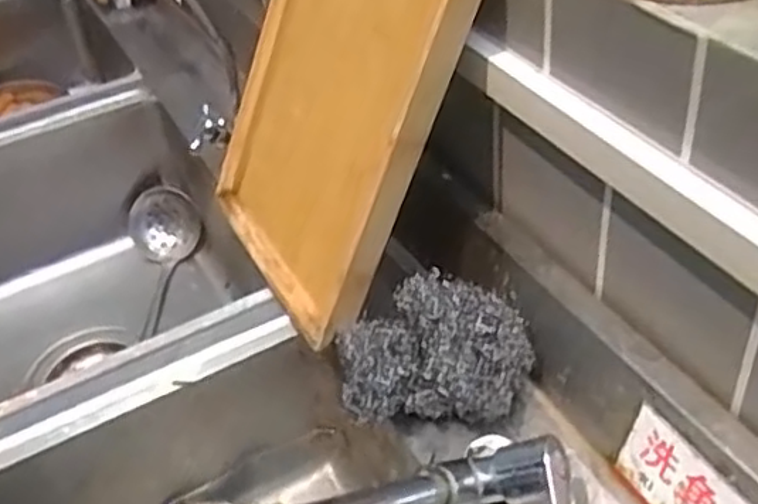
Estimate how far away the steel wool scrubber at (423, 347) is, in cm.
48.6
